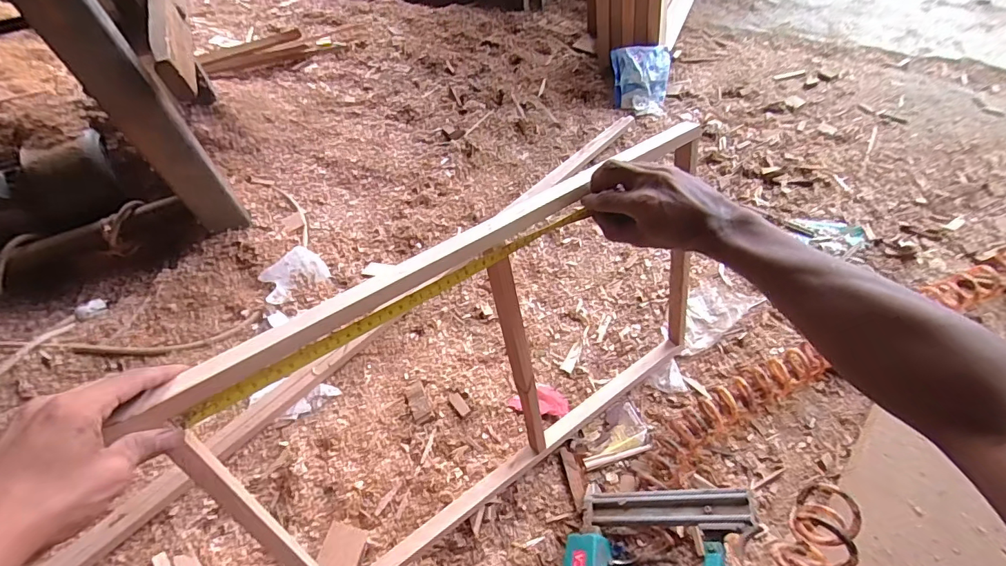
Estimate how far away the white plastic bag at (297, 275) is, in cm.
85.3
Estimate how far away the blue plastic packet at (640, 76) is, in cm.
122.1
